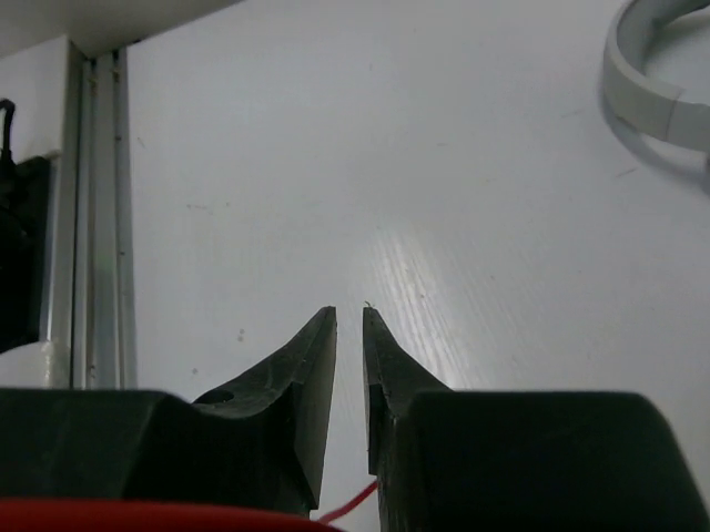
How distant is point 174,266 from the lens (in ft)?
1.143

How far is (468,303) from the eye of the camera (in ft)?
0.941

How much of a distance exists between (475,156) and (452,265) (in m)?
0.094

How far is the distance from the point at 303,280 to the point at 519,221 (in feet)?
0.524

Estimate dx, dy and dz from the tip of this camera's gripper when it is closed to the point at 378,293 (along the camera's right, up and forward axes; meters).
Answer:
(0.016, -0.002, 0.154)

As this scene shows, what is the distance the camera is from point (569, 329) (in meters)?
0.266

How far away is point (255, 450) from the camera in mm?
49

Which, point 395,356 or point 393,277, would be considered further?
point 393,277

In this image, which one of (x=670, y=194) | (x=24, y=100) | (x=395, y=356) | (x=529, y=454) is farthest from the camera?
(x=24, y=100)

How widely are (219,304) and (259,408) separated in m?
0.274

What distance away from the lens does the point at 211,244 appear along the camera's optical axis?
351 mm

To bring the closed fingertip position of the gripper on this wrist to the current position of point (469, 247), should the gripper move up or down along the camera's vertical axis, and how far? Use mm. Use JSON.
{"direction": "up", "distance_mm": 30}

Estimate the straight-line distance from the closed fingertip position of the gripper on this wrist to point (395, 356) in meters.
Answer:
0.051

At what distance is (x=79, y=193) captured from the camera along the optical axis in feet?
1.395

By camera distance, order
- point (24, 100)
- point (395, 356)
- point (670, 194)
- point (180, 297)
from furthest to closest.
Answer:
point (24, 100) → point (180, 297) → point (670, 194) → point (395, 356)

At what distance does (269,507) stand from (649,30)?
0.395 meters

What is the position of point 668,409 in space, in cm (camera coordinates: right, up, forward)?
(16.8, -8.1, 23.8)

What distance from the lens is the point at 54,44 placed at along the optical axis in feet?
1.679

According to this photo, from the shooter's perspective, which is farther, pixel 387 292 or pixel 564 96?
pixel 564 96

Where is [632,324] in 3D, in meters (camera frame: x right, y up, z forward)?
(0.162, -0.037, 0.260)

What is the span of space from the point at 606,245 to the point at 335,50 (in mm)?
303

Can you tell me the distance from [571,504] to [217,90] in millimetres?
472

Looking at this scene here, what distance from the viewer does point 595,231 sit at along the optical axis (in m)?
0.290

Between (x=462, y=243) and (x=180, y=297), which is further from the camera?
(x=180, y=297)

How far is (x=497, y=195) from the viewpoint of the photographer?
12.47 inches

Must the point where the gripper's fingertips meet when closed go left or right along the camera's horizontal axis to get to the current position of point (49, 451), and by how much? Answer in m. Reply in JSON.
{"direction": "left", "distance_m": 0.017}

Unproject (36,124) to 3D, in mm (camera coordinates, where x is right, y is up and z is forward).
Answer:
(-346, 146, 454)
